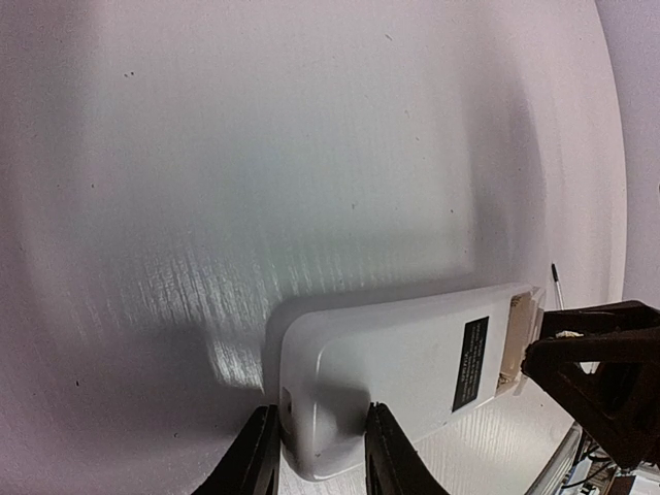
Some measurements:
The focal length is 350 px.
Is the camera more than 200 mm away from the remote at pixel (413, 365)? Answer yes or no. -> No.
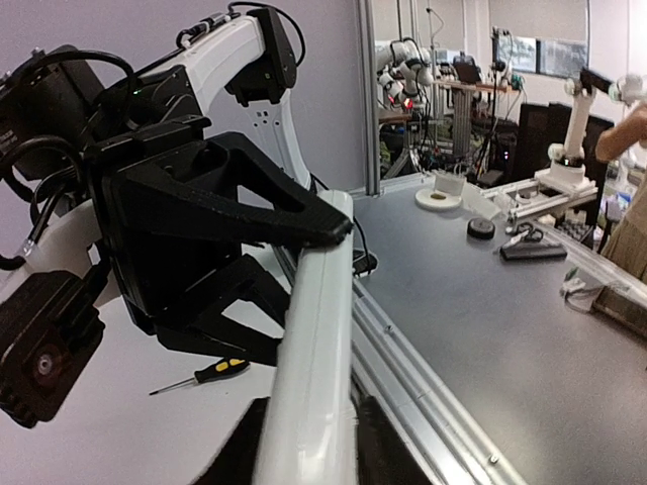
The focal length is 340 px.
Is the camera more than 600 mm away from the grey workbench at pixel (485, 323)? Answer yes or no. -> No.
